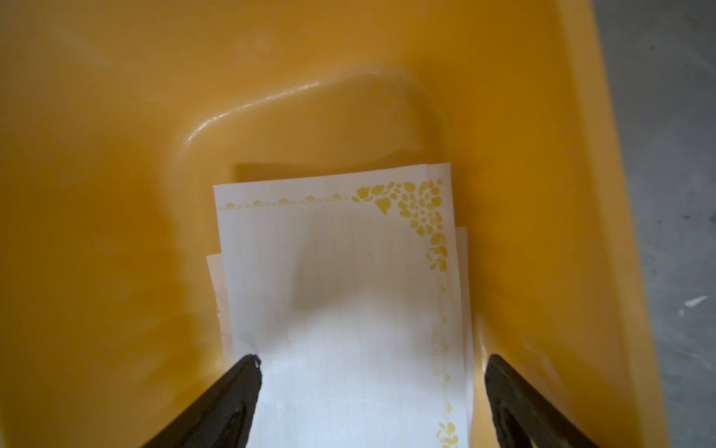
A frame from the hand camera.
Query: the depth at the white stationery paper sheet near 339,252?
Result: 11.3 centimetres from the camera.
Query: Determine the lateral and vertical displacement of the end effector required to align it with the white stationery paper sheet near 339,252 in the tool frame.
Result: 1.3 centimetres to the left and 2.7 centimetres up, roughly.
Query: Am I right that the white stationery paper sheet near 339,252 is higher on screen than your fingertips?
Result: Yes.
